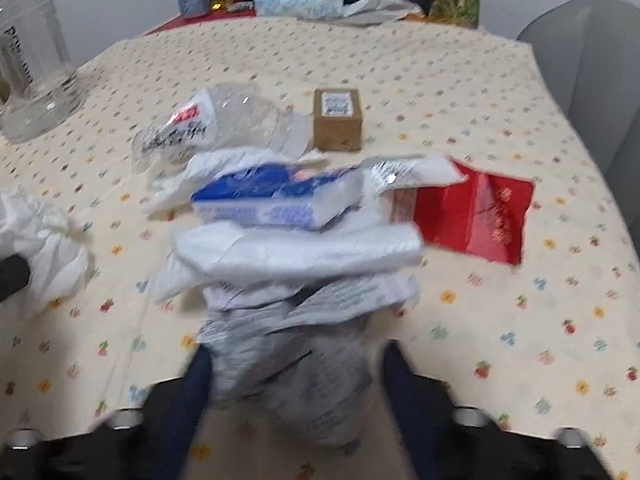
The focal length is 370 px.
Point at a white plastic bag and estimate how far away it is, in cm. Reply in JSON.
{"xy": [297, 250], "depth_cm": 10.7}
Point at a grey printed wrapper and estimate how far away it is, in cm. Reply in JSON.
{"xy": [303, 370], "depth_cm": 10.7}
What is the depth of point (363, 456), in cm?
11.6
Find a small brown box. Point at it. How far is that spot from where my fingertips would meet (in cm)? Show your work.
Where the fingertips would meet: pixel (299, 354), depth: about 12.9 cm
Small brown box: pixel (337, 120), depth: about 21.7 cm
Forward = object depth - fingertip depth = 21.7 - 12.9 = 8.8 cm
Right of the fingertips: about 2.5 cm
Down from the fingertips: about -11.9 cm
Total distance = sqrt(forward^2 + right^2 + down^2) = sqrt(8.8^2 + 2.5^2 + (-11.9)^2) = 15.0 cm
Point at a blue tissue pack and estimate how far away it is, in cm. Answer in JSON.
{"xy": [279, 196], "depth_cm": 15.0}
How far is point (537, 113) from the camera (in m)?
0.277
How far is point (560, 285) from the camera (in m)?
0.155
